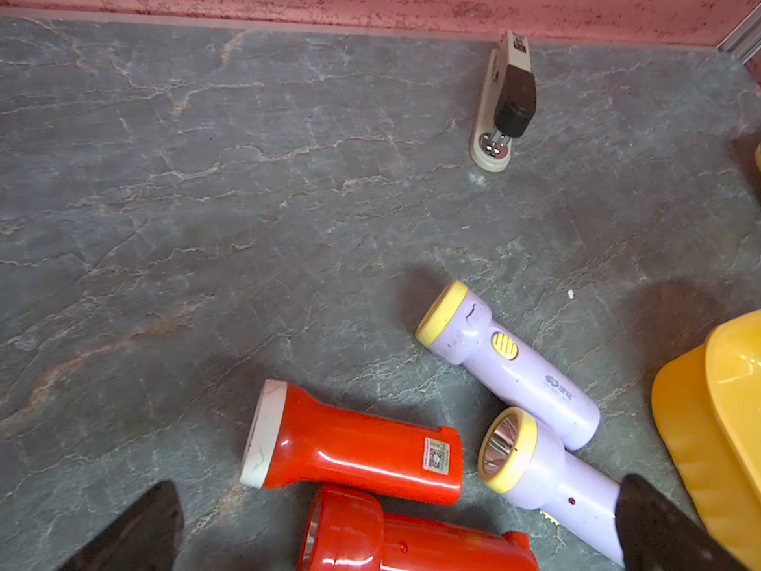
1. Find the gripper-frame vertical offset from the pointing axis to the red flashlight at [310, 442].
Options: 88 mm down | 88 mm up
88 mm down
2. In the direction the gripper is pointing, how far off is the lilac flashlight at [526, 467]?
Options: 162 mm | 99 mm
99 mm
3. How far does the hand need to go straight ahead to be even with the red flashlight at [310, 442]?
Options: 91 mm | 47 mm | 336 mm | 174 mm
91 mm
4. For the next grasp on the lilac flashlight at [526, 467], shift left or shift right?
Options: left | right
right
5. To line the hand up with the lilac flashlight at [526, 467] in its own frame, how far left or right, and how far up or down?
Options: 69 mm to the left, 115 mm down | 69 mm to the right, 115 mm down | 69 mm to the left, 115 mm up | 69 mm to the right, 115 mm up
69 mm to the right, 115 mm down
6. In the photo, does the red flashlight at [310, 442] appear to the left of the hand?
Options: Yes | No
Yes
